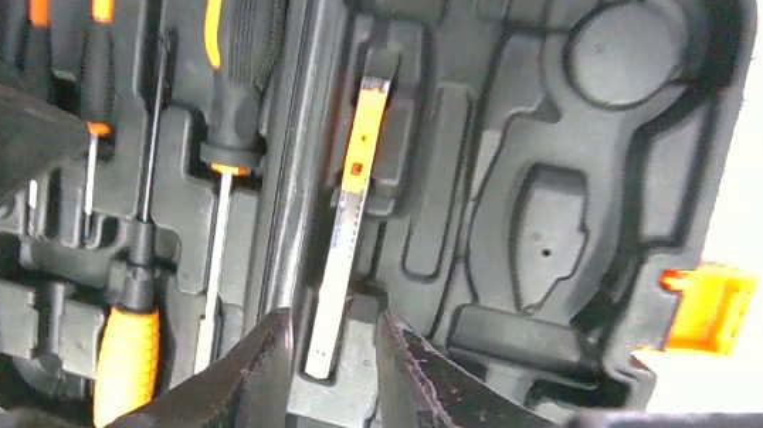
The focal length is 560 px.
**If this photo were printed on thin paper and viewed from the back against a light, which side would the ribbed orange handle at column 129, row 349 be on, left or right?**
Right

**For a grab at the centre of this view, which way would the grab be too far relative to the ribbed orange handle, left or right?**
Right

